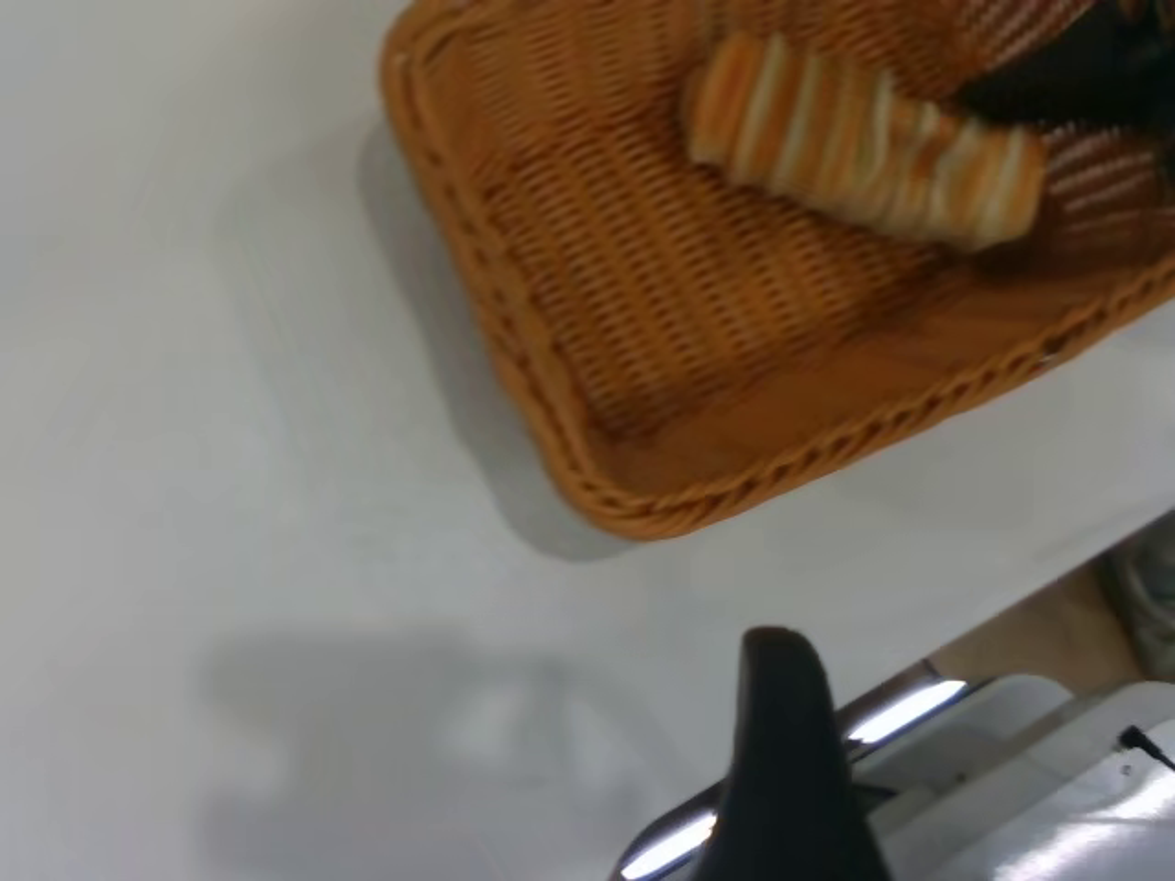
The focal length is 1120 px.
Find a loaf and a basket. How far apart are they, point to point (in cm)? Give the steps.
Loaf: at (805, 127), depth ≈ 44.0 cm
Basket: at (707, 344), depth ≈ 46.1 cm
Difference across the image ≈ 9.0 cm
Depth difference = 46.1 - 44.0 = 2.1 cm
Total distance = √(difference across the image² + depth difference²) = √(9.0² + 2.1²) = 9.2 cm
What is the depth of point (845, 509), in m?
0.475
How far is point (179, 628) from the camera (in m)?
0.415
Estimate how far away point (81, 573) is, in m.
0.412
